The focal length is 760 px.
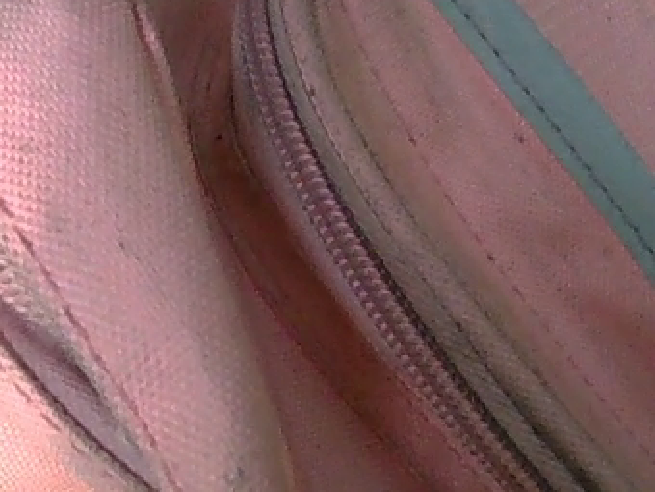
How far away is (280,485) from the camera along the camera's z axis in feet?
0.237

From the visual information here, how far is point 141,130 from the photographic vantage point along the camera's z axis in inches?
2.98

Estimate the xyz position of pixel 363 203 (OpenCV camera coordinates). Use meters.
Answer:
(0.005, -0.006, 0.114)

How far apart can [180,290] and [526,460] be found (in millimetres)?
68

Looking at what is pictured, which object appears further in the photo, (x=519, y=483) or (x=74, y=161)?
(x=519, y=483)

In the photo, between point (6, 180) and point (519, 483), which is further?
point (519, 483)

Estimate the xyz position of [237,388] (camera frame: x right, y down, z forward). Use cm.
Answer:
(-0.9, 1.4, 7.2)

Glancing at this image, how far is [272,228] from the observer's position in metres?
0.118

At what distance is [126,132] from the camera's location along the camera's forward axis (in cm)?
7.5

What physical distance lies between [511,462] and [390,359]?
24 mm

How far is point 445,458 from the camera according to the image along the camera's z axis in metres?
0.117

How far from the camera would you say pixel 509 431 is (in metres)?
0.116

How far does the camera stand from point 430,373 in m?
0.114

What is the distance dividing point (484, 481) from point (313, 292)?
39 mm

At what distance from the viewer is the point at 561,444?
0.119 meters

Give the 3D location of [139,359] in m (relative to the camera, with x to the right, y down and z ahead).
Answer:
(-0.018, 0.011, 0.070)

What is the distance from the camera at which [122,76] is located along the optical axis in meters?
0.076

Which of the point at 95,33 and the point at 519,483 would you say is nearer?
the point at 95,33

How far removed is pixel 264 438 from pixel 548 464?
0.061 m

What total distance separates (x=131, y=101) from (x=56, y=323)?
23 millimetres

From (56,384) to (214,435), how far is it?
0.071ft
